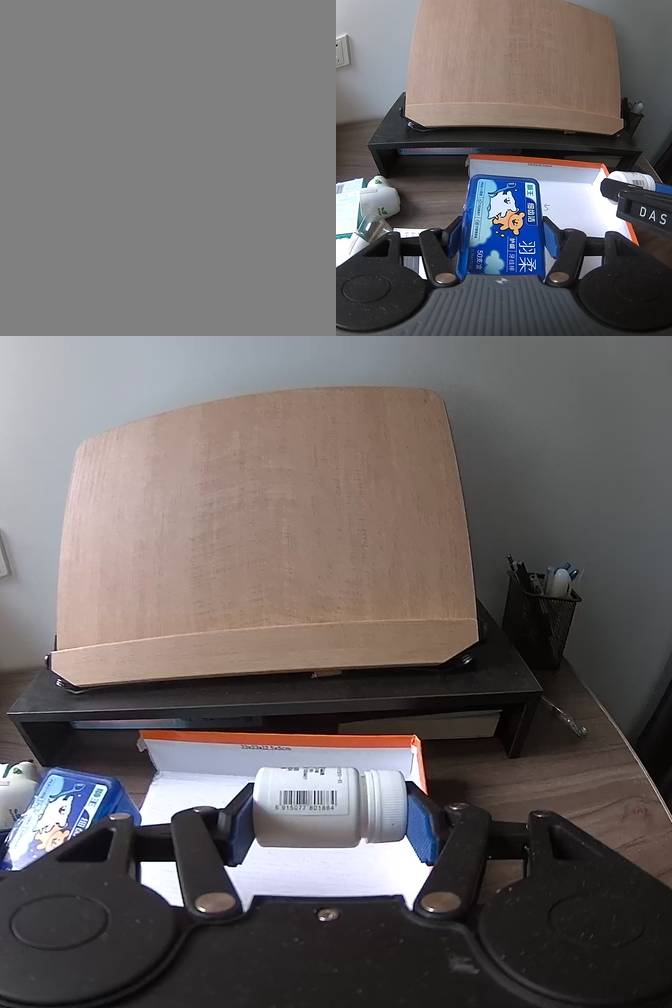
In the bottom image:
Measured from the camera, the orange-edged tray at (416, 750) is 26.6cm away.
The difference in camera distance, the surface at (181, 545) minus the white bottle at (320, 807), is 18.6cm.
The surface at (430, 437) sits 30.0cm from the camera.
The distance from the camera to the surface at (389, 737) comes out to 27.8cm.
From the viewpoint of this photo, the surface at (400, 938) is 4.7cm away.
